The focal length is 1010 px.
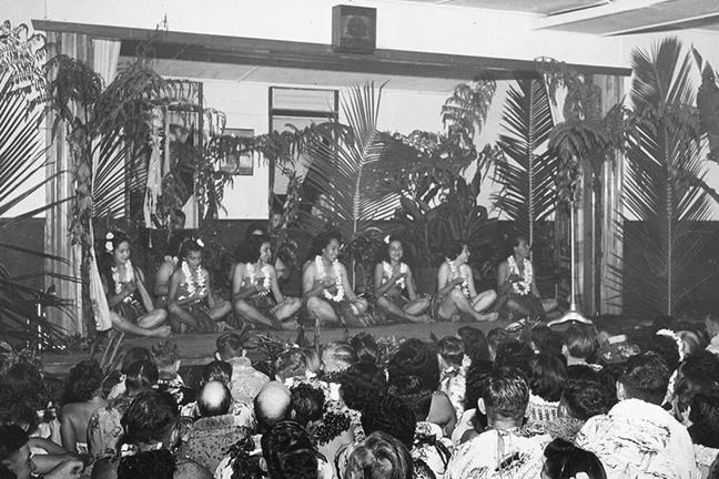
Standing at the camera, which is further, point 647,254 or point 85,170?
point 647,254

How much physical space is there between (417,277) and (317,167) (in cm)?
154

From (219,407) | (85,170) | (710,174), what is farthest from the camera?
(710,174)

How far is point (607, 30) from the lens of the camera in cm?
1057

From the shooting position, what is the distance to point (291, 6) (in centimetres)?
914

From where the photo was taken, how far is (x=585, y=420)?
4.13 metres

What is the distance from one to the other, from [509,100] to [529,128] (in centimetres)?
51

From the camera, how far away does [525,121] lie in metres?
10.4

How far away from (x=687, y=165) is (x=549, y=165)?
132 cm

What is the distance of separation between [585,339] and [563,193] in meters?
4.38

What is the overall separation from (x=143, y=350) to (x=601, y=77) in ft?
21.8

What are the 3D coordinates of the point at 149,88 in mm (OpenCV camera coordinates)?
(-1635, -1178, 7844)

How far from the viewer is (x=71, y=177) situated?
8055 millimetres

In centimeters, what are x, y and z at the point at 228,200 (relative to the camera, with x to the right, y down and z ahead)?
(-153, -46, 1174)

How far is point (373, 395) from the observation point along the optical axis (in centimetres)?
376

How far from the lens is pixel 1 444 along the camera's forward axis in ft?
11.7

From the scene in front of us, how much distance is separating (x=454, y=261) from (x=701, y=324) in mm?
2501

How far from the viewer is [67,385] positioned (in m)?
4.81

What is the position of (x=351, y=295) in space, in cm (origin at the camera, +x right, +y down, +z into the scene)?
(-8, 52, 940)

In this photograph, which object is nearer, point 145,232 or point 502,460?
point 502,460

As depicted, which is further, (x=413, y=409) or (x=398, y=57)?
(x=398, y=57)

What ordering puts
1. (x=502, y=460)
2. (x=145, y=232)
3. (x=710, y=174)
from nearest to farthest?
(x=502, y=460)
(x=145, y=232)
(x=710, y=174)

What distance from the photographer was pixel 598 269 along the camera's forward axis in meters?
10.7
